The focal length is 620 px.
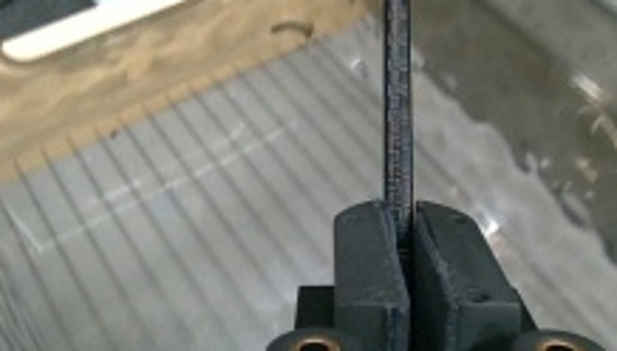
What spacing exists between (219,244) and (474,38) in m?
0.108

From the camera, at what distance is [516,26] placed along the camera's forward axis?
6.65 inches

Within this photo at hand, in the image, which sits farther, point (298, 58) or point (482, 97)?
point (298, 58)

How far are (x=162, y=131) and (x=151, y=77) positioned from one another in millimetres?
24

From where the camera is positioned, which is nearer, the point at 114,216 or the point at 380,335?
the point at 380,335

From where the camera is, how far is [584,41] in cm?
18.4

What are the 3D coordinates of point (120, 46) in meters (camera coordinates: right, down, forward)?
(-0.070, -0.048, 0.240)

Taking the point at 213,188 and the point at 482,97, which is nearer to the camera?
the point at 482,97

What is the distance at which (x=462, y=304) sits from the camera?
7.4 centimetres

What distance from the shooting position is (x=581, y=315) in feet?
0.648

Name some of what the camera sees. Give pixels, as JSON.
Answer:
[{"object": "thin black chopstick", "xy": [397, 75]}]

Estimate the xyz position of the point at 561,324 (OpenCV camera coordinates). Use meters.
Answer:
(0.084, 0.049, 0.195)

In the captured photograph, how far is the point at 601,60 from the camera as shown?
182 mm

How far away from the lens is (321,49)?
270 mm

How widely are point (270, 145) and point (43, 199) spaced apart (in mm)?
84

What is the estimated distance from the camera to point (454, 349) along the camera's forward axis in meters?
0.075

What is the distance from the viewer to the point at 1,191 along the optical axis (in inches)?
8.97

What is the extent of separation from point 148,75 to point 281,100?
53 mm
